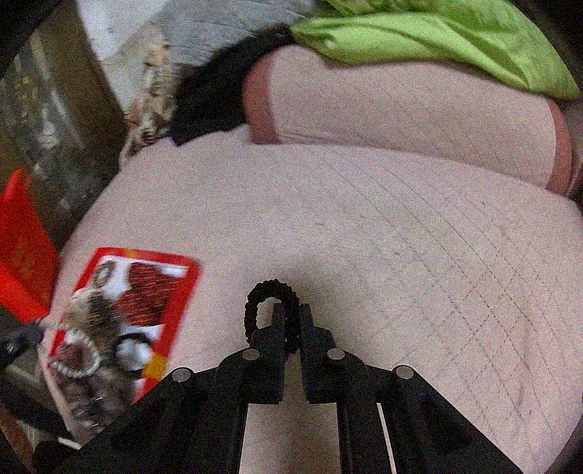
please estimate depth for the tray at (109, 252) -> 316 mm
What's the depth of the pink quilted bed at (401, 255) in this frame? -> 216 mm
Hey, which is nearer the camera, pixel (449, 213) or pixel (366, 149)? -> pixel (449, 213)
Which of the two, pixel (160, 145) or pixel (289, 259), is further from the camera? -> pixel (160, 145)
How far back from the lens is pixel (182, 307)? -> 227 mm
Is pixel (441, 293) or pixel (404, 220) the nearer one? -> pixel (441, 293)
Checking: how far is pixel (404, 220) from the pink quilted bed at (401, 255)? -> 51 mm
